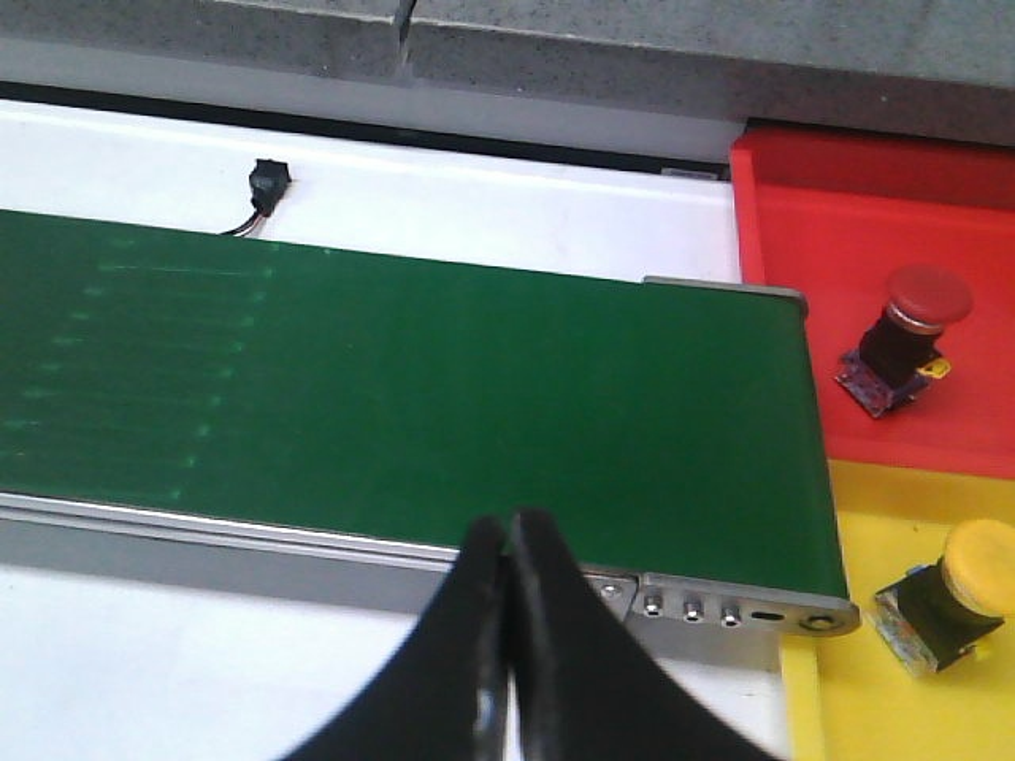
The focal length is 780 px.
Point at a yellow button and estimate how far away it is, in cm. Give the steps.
Pixel: (977, 546)
Edges: (979, 520), (979, 611)
Size in the image = 611 - 520 = 91 px
Actual size ~ 3.4 cm
Depth = focal length * actual size / size in the image = 780 * 3.4 / 91 = 29.1 cm
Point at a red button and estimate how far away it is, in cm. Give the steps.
Pixel: (928, 294)
Edges: (890, 294), (971, 294)
Size in the image = 971 - 890 = 81 px
Actual size ~ 3.6 cm
Depth = focal length * actual size / size in the image = 780 * 3.6 / 81 = 34.7 cm
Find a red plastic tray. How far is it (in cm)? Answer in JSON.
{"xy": [836, 210], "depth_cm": 52.2}
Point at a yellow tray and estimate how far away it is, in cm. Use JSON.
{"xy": [858, 706], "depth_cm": 32.4}
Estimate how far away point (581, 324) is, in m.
0.358
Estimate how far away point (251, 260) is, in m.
0.373
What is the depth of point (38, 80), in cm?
54.2
